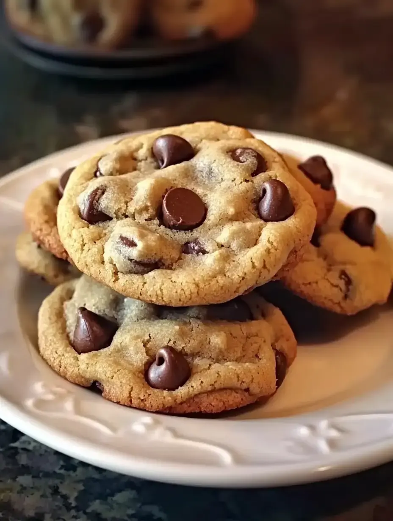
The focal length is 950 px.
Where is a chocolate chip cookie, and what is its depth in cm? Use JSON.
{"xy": [165, 349], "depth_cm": 26.1}
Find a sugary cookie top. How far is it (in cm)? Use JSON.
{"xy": [185, 214], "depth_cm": 26.9}
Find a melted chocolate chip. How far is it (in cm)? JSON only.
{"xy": [230, 311], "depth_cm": 27.5}
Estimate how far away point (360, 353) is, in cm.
29.4
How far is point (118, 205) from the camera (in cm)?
27.5
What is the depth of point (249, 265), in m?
0.260
